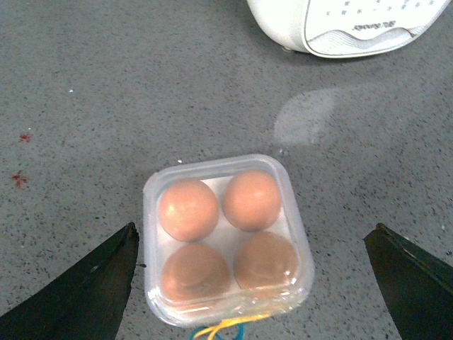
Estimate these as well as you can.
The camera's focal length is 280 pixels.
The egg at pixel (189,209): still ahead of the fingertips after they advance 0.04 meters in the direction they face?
yes

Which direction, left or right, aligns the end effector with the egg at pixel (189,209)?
left

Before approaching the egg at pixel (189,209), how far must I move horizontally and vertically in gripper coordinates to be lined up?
0.032 meters to the left and 0.039 meters down

